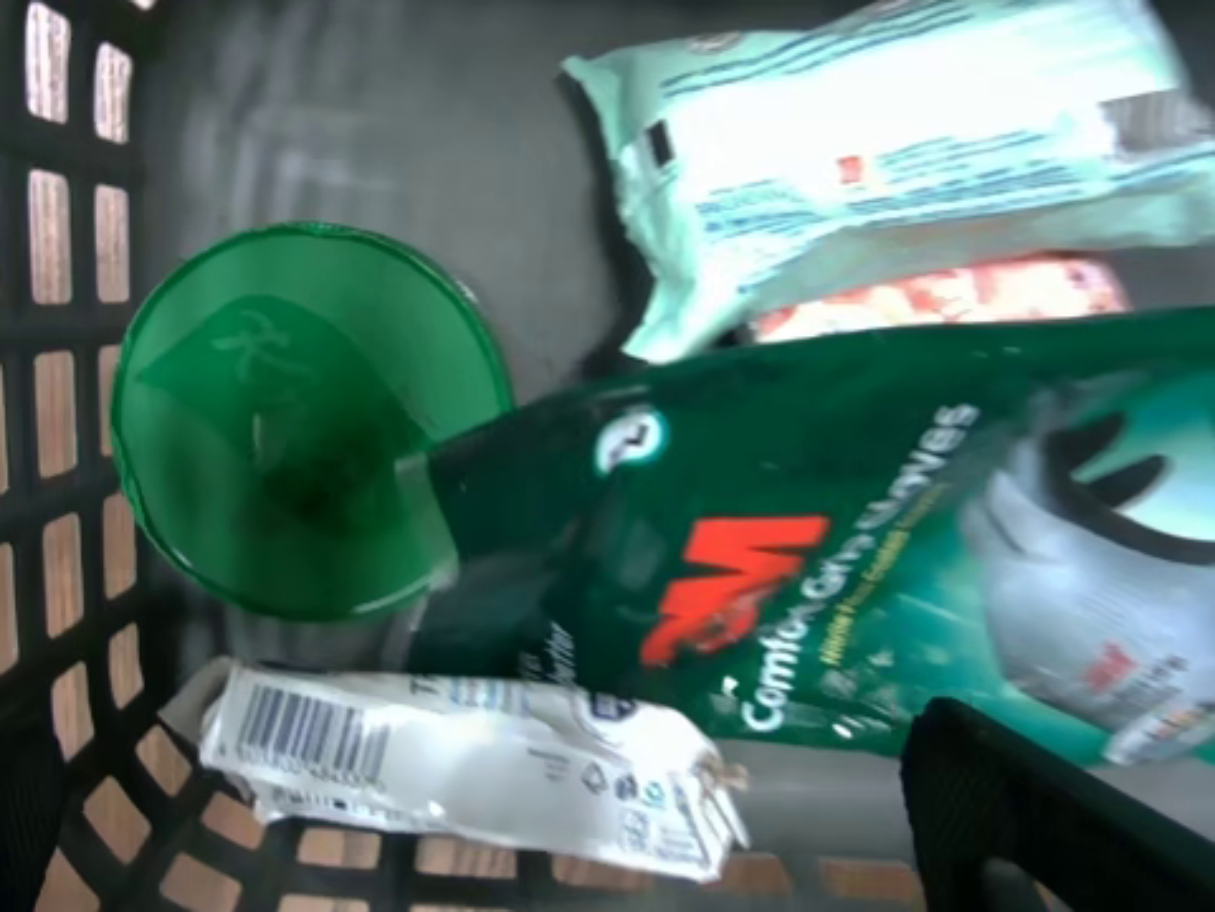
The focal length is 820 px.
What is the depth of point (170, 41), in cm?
19.1
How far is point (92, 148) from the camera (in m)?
0.17
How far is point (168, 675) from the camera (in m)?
0.22
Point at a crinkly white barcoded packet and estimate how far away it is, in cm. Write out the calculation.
Position in the image: (464, 756)
Endpoints: (201, 725), (735, 798)
Apparent size = √((735 − 201)² + (798 − 725)²) = 539 px
True size ≈ 11.0 cm
Depth = focal length × true size / apparent size = 820 × 11.0 / 539 = 16.7 cm
